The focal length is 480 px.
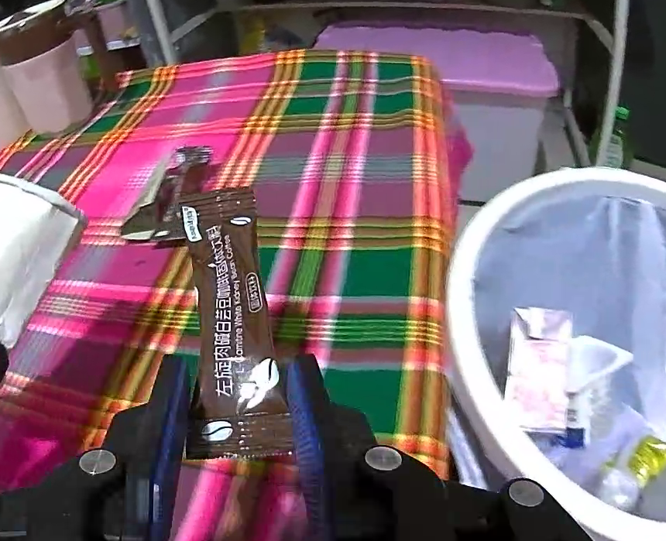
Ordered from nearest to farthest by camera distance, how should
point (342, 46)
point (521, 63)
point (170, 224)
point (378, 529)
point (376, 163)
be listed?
point (378, 529)
point (170, 224)
point (376, 163)
point (521, 63)
point (342, 46)

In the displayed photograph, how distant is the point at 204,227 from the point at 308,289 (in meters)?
0.104

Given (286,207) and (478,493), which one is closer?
(478,493)

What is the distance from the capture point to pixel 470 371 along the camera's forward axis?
19.6 cm

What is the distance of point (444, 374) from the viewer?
0.209m

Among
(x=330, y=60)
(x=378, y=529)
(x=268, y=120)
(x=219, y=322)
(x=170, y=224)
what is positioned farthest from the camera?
(x=330, y=60)

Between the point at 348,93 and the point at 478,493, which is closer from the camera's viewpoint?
the point at 478,493

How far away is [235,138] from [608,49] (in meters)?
0.856

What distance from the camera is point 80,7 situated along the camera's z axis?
904 mm

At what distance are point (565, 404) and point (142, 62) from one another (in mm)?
1130

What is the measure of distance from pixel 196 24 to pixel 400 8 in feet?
1.742

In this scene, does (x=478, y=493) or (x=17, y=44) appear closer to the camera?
(x=478, y=493)

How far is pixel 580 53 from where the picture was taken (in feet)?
3.561

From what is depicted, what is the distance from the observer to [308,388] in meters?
0.106

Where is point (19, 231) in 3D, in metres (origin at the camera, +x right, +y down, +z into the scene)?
(-0.112, -0.014, 0.145)

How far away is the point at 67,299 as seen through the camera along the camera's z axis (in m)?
0.256

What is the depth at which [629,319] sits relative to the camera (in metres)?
0.318

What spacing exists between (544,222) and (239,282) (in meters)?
0.228

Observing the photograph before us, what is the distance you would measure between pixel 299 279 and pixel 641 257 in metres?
0.250

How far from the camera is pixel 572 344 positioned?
0.331 metres

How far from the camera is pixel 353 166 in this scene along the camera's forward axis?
324 mm

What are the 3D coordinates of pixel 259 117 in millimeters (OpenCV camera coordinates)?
(-60, -131, 390)

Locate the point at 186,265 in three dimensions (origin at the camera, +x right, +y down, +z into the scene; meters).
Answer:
(-0.085, -0.003, 0.269)
